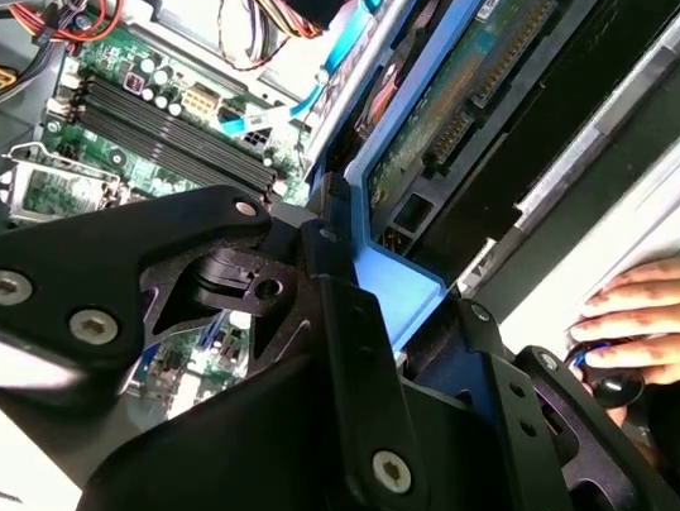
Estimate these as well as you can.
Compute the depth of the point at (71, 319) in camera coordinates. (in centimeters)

Approximately 6.6 centimeters.

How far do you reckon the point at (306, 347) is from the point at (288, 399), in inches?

Approximately 0.6 inches.

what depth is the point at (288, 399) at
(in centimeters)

Approximately 7.6 centimeters.

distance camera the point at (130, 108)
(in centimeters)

Approximately 31.5 centimeters.

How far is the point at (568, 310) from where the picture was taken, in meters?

Approximately 0.428 meters.

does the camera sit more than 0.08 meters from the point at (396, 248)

Yes.

